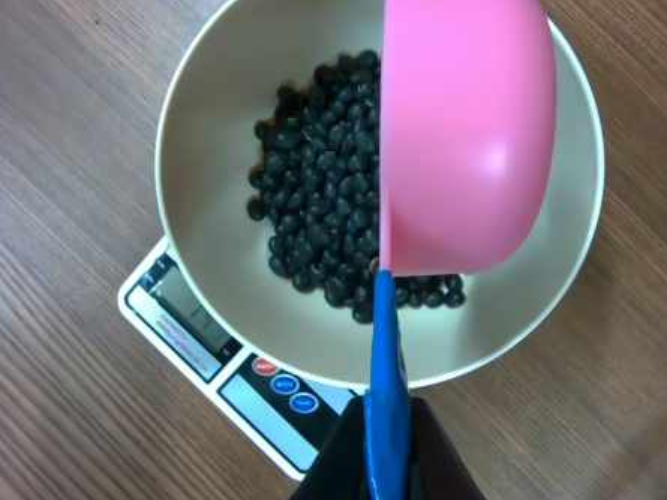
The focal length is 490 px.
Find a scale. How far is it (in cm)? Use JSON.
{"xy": [284, 407], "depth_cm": 26.4}
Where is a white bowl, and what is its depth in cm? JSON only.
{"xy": [297, 18], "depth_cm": 20.8}
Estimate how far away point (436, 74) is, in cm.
10.7
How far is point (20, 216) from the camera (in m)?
0.288
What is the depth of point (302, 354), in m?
0.192
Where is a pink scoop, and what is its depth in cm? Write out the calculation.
Position in the image: (466, 138)
Edge pixels: (381, 125), (553, 125)
Size in the image = 553 − 381 = 172 px
Real size ≈ 4.0 cm
Distance = focal length × real size / size in the image = 490 × 4.0 / 172 = 11.4 cm
